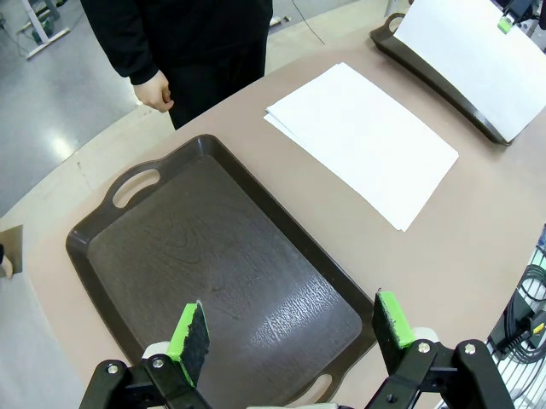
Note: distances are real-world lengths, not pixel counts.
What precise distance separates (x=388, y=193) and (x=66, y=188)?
148.4 cm

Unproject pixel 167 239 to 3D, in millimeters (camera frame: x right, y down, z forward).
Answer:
(-136, 40, 409)

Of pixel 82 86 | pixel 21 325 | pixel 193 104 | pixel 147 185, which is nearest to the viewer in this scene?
pixel 147 185

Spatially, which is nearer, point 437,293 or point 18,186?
point 437,293

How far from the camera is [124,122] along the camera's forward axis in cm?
153.2

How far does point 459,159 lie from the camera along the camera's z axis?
0.491 meters

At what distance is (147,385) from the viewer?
0.274 feet

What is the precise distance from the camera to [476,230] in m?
0.452

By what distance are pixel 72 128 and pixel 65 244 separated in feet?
4.755

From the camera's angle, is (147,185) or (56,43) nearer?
(147,185)

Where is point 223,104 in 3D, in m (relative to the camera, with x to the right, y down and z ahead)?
(-0.078, -0.197, 0.545)

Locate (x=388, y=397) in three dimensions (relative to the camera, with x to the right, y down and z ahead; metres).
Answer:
(0.034, 0.053, 0.071)

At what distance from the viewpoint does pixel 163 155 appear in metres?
0.478

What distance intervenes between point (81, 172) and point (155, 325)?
4.412 ft

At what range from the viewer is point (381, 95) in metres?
0.539

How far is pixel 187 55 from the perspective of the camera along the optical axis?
1.891 feet

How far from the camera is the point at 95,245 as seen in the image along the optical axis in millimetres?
392

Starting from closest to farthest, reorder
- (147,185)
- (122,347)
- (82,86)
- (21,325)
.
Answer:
1. (122,347)
2. (147,185)
3. (21,325)
4. (82,86)

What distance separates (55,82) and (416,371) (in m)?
2.352

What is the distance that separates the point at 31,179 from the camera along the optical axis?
1337 millimetres

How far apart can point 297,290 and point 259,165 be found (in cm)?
20.6

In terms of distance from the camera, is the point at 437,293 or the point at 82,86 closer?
the point at 437,293

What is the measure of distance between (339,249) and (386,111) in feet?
0.914
